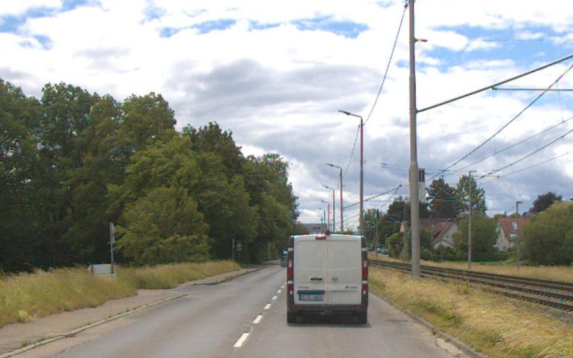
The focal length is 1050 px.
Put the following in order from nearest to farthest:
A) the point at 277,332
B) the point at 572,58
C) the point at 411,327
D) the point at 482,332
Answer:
the point at 482,332 → the point at 277,332 → the point at 411,327 → the point at 572,58

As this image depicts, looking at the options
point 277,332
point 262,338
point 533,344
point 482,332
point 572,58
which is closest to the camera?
point 533,344

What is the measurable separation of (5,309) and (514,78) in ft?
49.1

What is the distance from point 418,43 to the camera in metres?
29.7

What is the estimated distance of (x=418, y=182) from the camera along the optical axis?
1162 inches

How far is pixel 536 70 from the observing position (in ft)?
97.0

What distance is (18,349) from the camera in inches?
721

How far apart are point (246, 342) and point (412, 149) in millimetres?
12171

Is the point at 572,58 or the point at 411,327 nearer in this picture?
the point at 411,327

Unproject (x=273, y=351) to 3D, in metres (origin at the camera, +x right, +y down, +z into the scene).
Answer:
(-0.21, 2.65, 16.76)

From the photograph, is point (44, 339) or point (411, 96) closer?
point (44, 339)

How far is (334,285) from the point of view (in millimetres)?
22495

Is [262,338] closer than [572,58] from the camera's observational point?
Yes

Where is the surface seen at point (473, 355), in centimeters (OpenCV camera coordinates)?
(292, 262, 1610)

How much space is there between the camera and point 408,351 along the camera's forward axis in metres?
17.1

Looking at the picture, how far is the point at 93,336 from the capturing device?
849 inches

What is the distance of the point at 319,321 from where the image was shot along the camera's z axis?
24.3m

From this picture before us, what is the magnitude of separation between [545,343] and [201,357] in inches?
250

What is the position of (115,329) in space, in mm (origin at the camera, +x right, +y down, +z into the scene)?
(-3784, 3184, 23369)

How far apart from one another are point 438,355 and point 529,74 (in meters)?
14.9

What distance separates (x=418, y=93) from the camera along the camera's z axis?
29.7m

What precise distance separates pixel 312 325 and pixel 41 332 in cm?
581

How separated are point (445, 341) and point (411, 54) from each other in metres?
12.3
